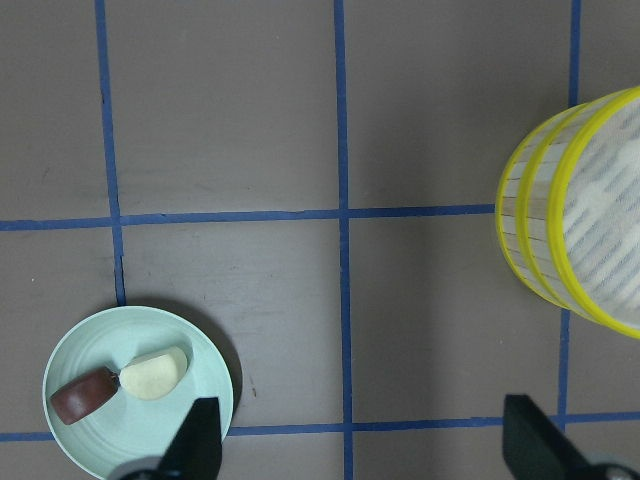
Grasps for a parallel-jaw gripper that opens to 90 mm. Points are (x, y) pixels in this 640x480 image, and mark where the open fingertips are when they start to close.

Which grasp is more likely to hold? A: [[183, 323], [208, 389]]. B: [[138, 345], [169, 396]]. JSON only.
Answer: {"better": "B", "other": "slips"}

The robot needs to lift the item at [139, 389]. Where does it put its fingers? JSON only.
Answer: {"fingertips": [[151, 340], [170, 395]]}

